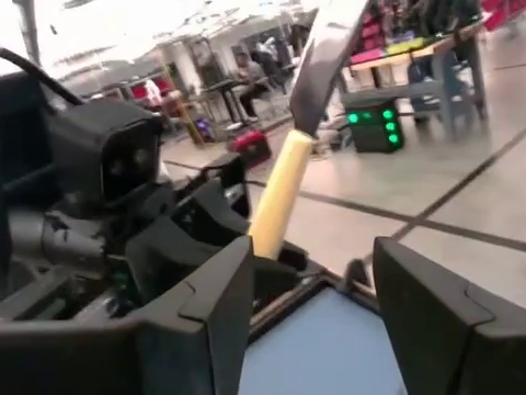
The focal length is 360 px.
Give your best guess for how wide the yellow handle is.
1.5 cm
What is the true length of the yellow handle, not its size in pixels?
6.3 cm
